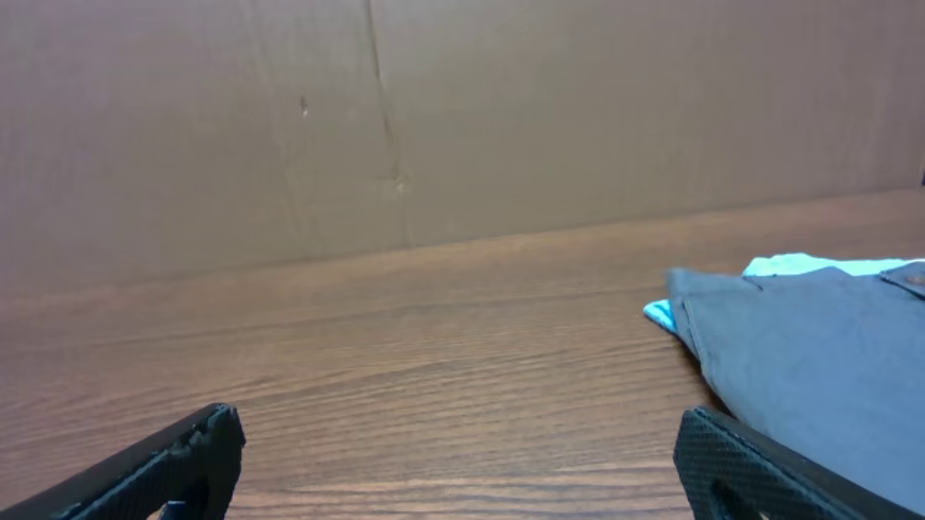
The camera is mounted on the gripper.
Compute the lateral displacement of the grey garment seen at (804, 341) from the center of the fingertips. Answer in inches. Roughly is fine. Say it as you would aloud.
right: nine inches
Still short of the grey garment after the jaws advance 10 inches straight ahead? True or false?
false
